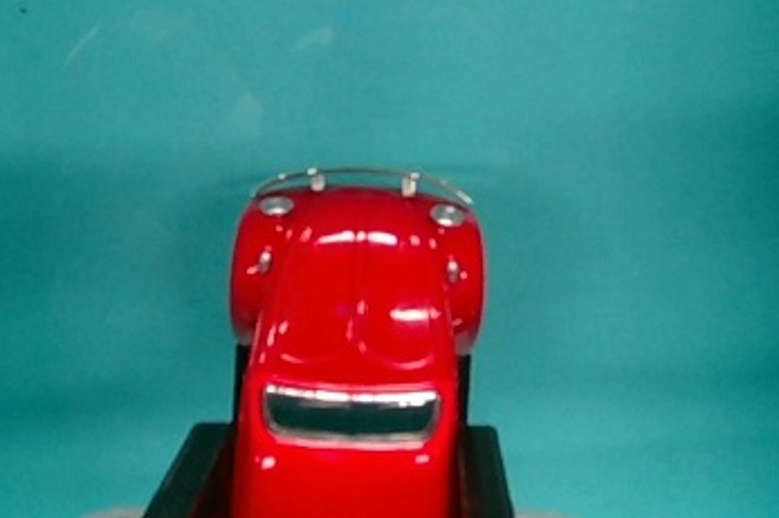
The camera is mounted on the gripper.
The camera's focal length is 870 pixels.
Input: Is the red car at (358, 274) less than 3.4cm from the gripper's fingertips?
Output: No
